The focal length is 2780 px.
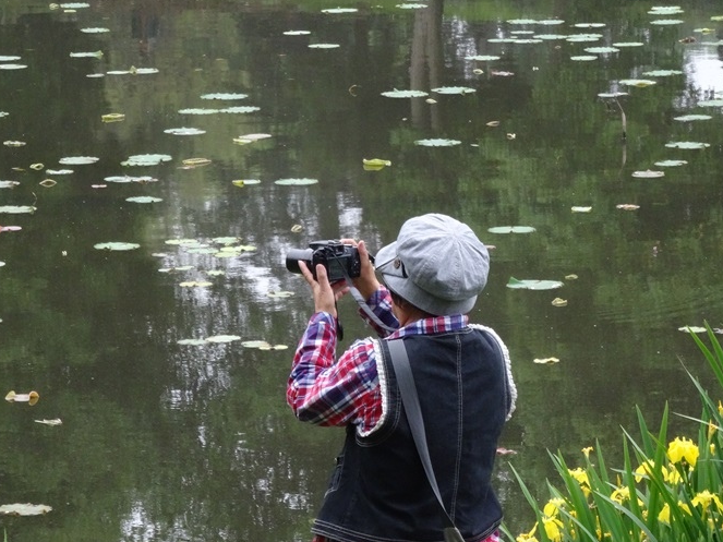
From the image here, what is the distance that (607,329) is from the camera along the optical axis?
1094cm

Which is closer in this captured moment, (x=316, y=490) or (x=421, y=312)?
(x=421, y=312)

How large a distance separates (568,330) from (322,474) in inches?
86.8

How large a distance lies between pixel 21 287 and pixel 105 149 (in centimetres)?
435

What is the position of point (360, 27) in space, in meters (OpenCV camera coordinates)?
(-0.01, -2.09, 23.89)

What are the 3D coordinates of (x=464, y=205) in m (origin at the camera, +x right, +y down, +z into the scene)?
(0.52, -0.33, 14.07)

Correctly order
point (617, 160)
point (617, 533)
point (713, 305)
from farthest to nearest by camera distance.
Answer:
1. point (617, 160)
2. point (713, 305)
3. point (617, 533)

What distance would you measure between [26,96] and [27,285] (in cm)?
678

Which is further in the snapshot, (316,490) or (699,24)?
(699,24)

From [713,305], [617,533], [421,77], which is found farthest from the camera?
[421,77]

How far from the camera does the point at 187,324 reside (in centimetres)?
1127

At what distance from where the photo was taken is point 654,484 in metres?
4.98

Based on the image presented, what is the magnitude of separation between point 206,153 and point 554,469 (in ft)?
24.2

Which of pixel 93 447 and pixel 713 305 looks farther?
pixel 713 305

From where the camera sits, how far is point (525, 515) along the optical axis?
27.7 feet

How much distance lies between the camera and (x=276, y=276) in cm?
1228

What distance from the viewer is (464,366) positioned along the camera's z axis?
5.60 metres

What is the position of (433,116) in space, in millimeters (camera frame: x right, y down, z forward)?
(455, -979, 17575)

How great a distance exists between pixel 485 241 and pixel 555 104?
16.2 feet

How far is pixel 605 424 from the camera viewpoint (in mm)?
9463

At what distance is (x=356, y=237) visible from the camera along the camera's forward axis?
13062 mm

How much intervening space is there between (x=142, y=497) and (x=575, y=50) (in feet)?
42.2

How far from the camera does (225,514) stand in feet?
28.0
